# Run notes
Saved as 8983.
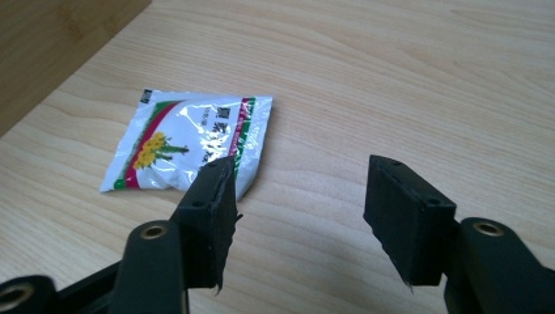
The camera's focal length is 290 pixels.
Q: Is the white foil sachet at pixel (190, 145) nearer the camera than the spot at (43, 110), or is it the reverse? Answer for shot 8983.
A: the white foil sachet at pixel (190, 145)
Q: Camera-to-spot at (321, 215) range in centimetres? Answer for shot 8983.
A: approx. 13.3cm
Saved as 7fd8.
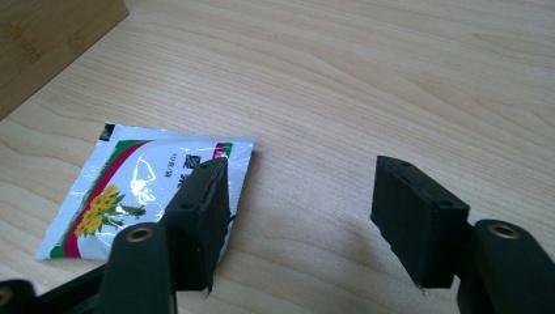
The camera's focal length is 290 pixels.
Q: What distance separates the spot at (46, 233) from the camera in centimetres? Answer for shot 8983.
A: approx. 13.6cm
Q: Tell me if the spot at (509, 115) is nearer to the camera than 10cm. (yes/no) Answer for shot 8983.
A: no
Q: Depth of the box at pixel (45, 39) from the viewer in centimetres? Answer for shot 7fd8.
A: approx. 16.5cm
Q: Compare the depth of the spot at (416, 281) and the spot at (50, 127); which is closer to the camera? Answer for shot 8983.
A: the spot at (416, 281)
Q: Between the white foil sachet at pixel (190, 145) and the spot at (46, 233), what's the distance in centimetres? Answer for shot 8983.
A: approx. 8.0cm
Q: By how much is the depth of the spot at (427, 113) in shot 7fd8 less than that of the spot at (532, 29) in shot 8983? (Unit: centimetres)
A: 4.4cm
